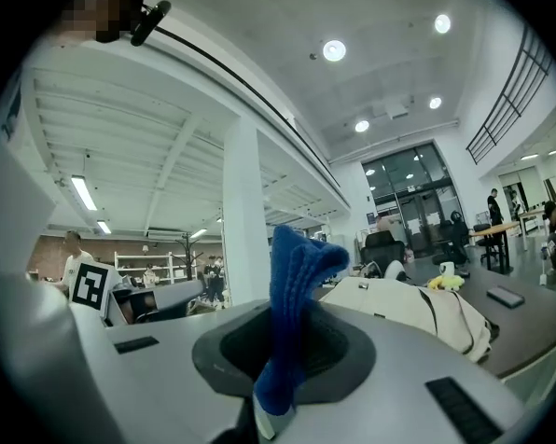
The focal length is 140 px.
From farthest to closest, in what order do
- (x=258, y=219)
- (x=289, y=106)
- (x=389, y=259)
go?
(x=289, y=106) > (x=389, y=259) > (x=258, y=219)

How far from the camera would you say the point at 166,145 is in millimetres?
1499

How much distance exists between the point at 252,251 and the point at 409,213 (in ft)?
20.00

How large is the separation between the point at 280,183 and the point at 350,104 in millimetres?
4417

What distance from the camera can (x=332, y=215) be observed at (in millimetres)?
5701

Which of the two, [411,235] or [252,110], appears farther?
[411,235]

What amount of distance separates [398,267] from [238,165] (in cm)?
155.8

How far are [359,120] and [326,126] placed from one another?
1.37 m

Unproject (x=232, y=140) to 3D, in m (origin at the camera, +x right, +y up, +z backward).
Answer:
(-0.410, 0.732, -1.150)

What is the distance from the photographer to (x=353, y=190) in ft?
17.54

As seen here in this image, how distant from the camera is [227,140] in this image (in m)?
1.21

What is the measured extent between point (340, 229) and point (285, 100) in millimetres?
4967

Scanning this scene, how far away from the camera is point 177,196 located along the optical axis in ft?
8.88

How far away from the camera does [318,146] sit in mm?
5013

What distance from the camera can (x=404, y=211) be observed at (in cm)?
423.8

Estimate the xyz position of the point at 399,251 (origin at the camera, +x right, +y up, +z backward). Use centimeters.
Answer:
(129.2, -30.1, -117.3)

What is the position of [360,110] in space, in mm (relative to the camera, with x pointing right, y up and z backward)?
(3017, 4267, -4030)

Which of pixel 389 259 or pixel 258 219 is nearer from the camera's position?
pixel 258 219

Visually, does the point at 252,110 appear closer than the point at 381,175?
Yes

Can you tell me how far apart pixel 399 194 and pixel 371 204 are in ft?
4.20

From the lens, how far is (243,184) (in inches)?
38.90

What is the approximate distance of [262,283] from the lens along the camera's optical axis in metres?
0.88

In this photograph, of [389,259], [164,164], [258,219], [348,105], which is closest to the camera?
[258,219]
